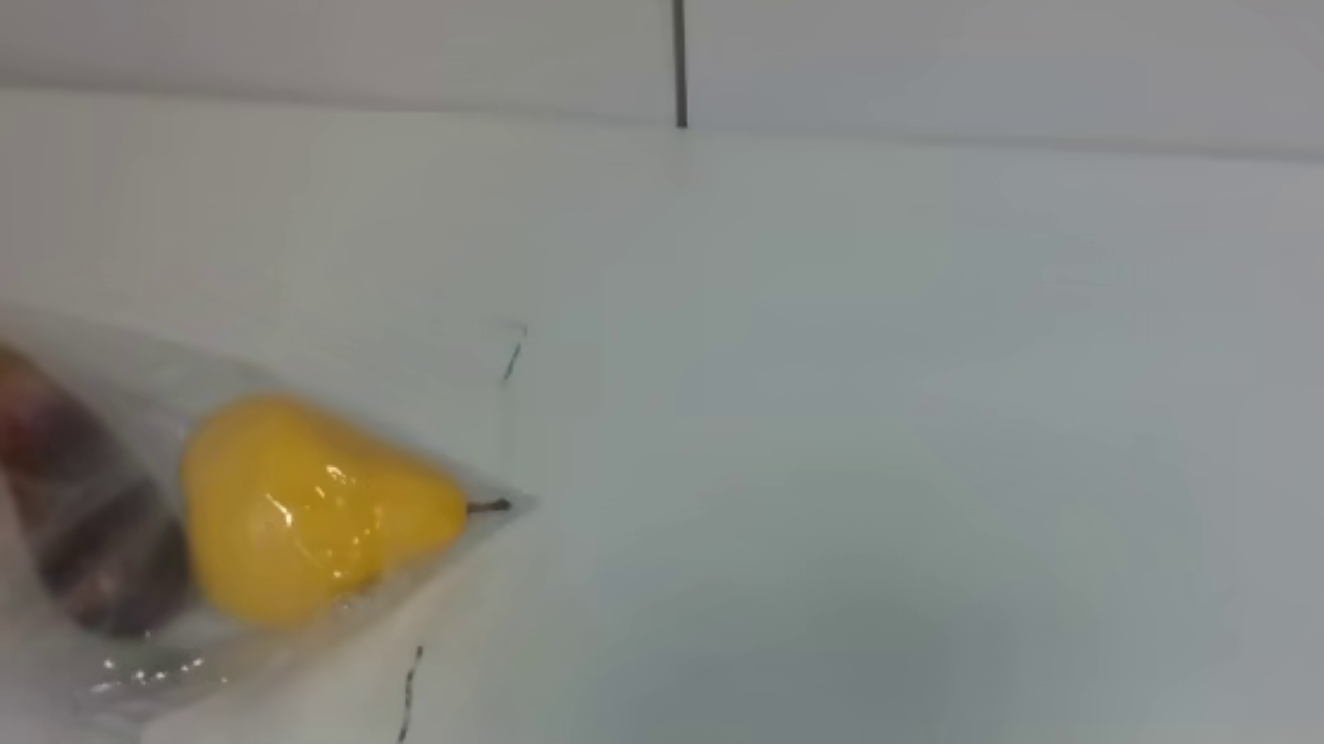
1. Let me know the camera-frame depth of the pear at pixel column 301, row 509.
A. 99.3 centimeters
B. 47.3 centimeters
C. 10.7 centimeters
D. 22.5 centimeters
B
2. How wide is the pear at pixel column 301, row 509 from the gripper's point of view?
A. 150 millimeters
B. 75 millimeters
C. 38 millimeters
B
